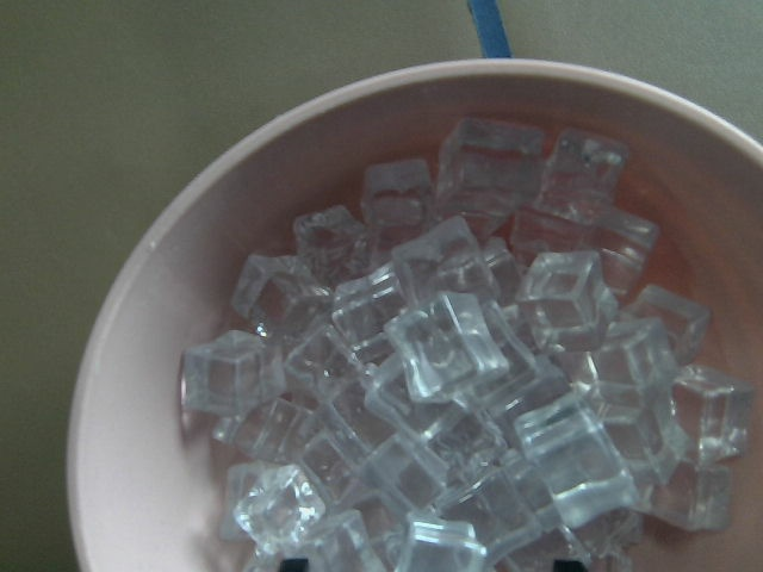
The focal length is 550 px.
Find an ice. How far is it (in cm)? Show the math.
Pixel: (234, 372)
Edge pixels: (183, 373), (283, 373)
Size in pixels = 283 - 183 = 100 px
Actual size ≈ 3.0 cm
Depth = focal length × actual size / size in pixels = 550 × 3.0 / 100 = 16.5 cm
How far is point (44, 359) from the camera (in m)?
0.230
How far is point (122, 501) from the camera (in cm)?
14.6
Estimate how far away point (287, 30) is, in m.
0.214
